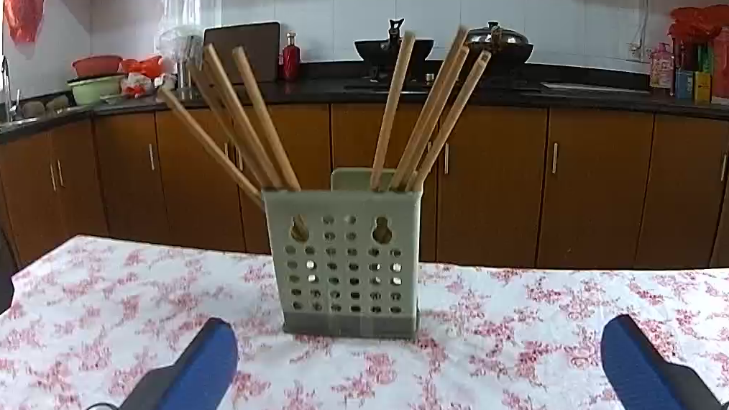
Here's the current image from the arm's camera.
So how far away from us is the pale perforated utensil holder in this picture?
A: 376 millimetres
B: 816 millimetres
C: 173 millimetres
A
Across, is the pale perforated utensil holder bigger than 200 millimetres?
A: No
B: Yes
A
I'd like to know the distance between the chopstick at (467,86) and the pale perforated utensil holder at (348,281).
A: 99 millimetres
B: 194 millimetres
B
